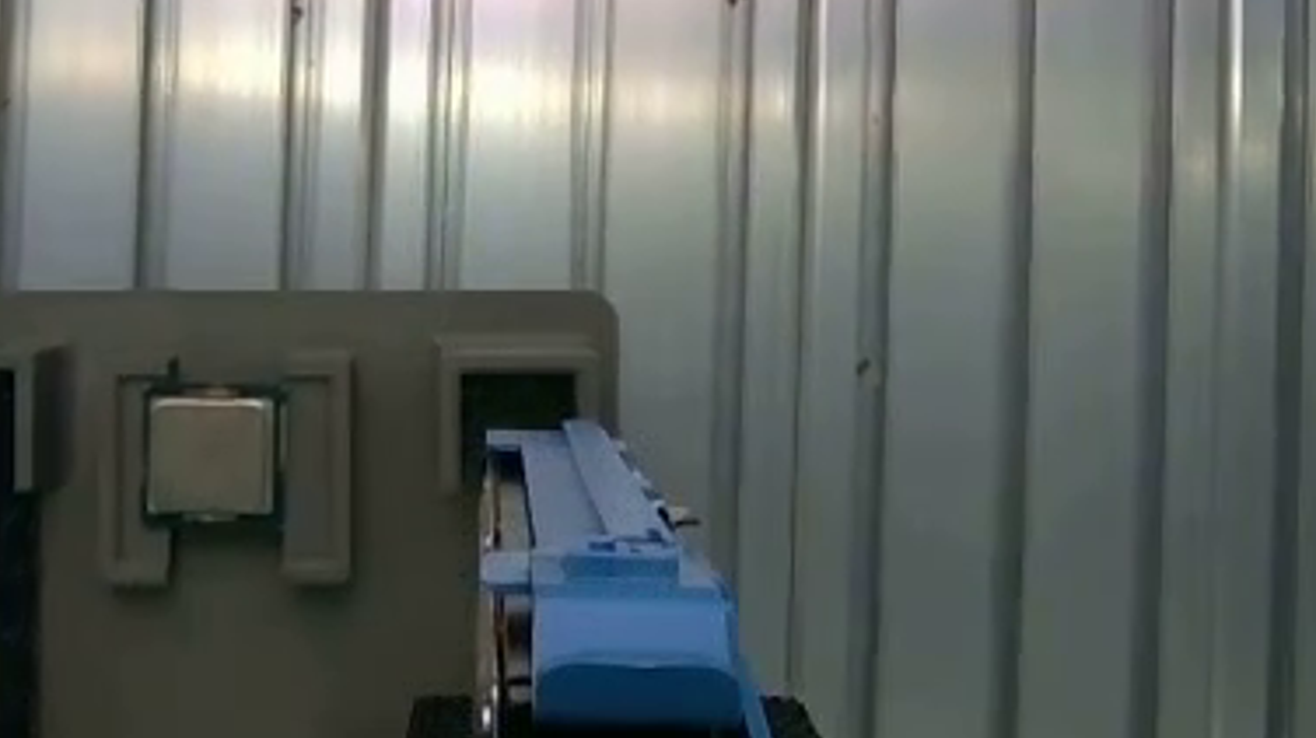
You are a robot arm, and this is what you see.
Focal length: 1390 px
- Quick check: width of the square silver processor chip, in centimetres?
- about 3.2 centimetres
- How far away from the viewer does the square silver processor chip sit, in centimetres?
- about 35.7 centimetres
